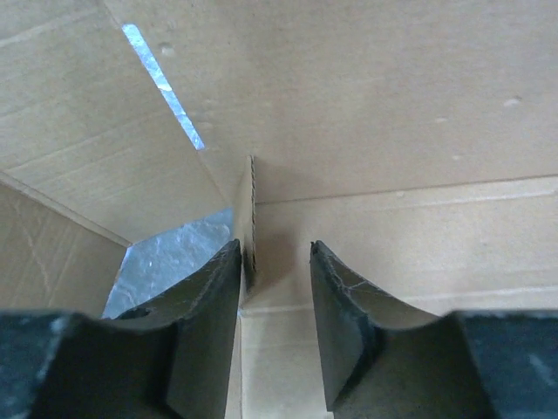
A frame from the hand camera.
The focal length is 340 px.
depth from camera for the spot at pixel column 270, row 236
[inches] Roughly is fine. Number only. 7
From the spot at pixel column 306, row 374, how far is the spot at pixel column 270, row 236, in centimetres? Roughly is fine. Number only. 7
